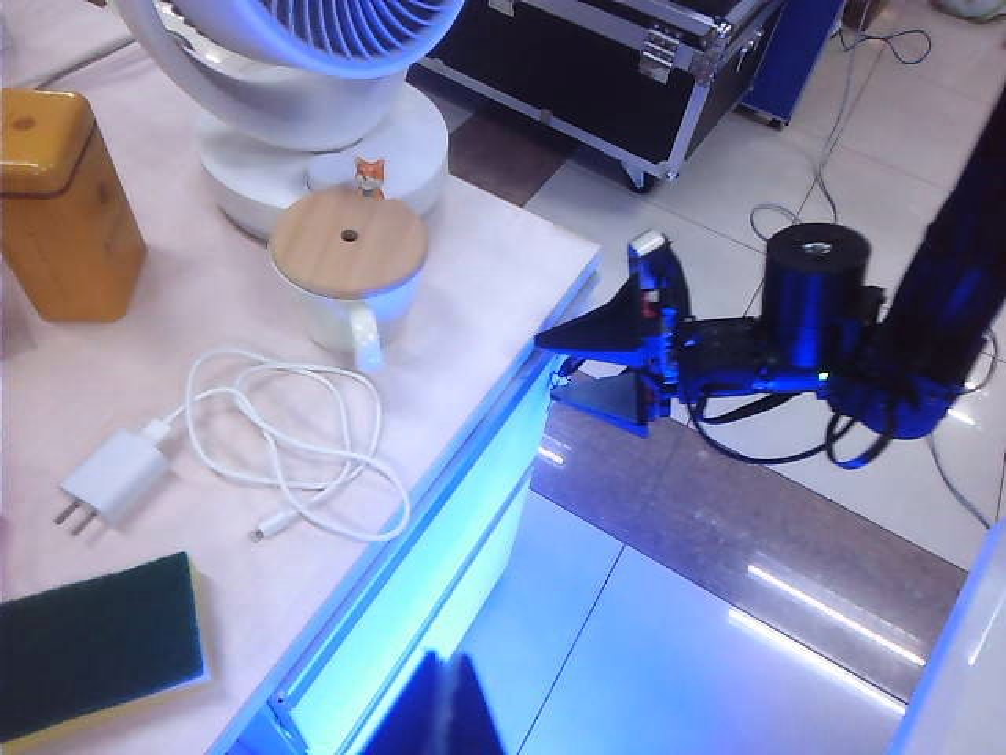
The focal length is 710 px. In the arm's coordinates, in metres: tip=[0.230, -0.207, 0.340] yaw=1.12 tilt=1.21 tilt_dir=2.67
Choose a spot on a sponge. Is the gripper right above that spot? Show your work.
Sponge: pixel (96, 645)
Going straight down, the gripper lands: below the image
Error right in the image ≈ -0.188 m
Error up in the image ≈ 0.095 m
Image right, in the arm's axes = (cos(yaw), sin(yaw)) = (cos(1.12), sin(1.12)) = (0.436, 0.900)
Image up, in the arm's axes = (-sin(yaw), cos(yaw)) = (-0.900, 0.436)
Move = error right · image right + error up · image up = -0.188 · (0.436, 0.900) + 0.095 · (-0.900, 0.436) = (-0.167, -0.128) m
Target = tip + move = (0.230, -0.207) + (-0.167, -0.128) = (0.063, -0.335) m
Length of the move = √((-0.167)² + (-0.128)²) = 0.210 m
Lined up (within 0.02 m)? 0.210 ≥ 0.02, so no
